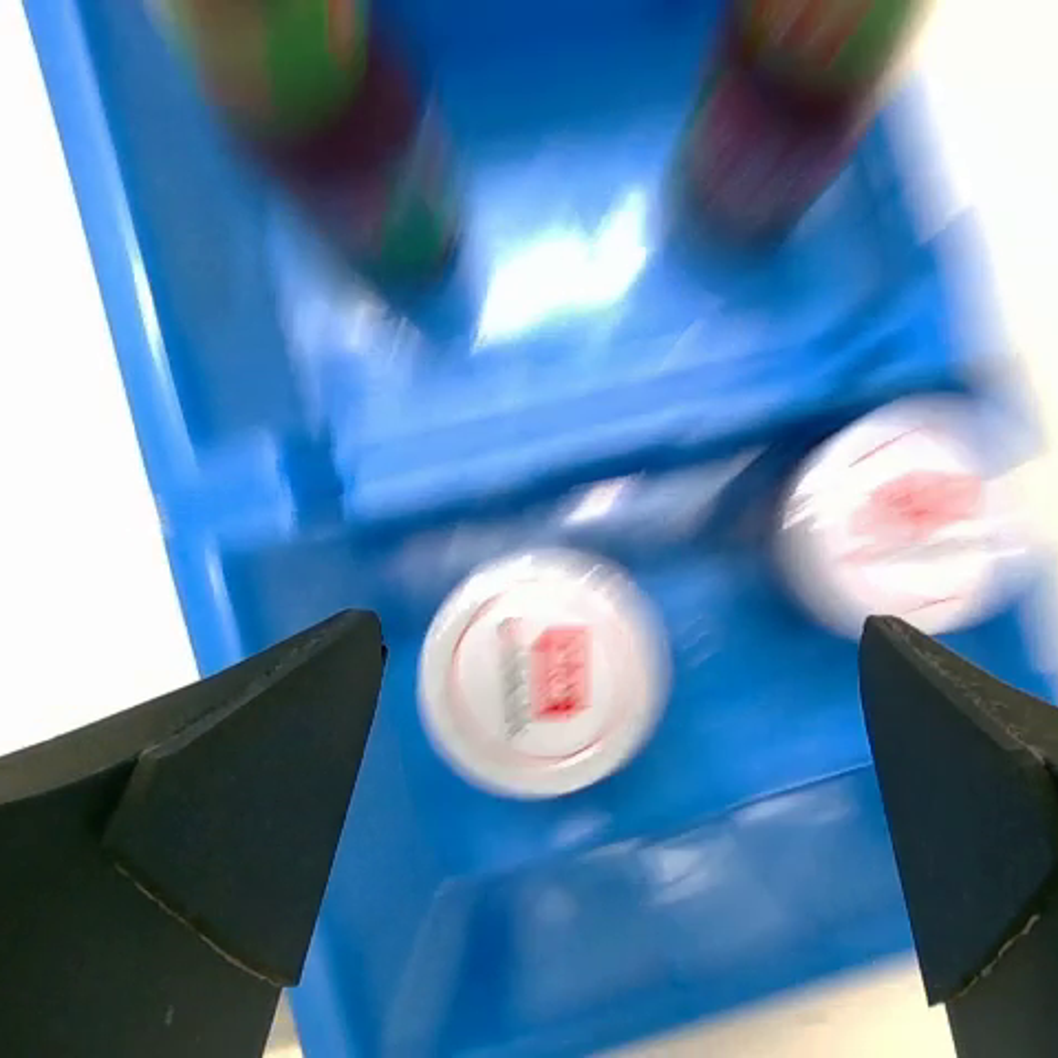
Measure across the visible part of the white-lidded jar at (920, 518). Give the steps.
Real span ≈ 6.9 cm
Edges: (785, 574), (1003, 485)
Span in pixels = sqrt((1003 - 785)^2 + (574 - 485)^2) = 235 px
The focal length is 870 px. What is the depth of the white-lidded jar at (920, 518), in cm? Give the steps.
Depth = focal length * real span / span in pixels = 870 * 6.9 / 235 = 25.5 cm
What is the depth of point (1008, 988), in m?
0.09
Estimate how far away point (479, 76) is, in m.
0.30
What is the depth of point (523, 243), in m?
0.33
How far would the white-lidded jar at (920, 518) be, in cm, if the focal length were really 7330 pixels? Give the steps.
Depth = focal length * real span / span in pixels = 7330 * 6.9 / 235 = 215.2 cm
